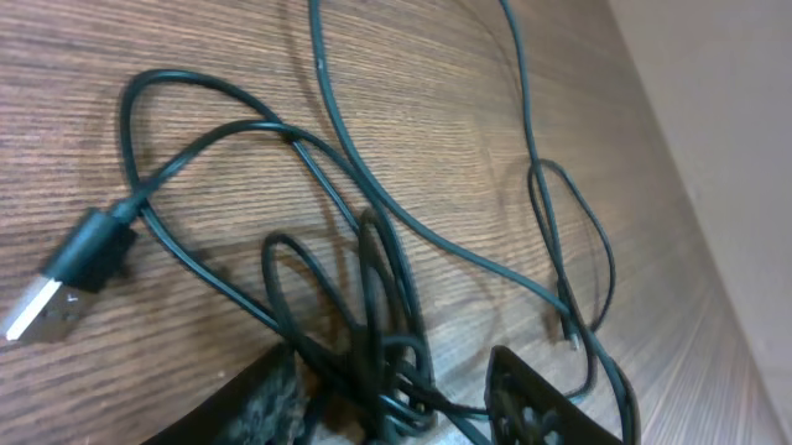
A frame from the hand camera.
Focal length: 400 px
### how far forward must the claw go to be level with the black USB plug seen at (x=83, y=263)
About 0.006 m, forward only.

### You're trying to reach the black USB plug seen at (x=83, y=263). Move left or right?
Confirmed: left.

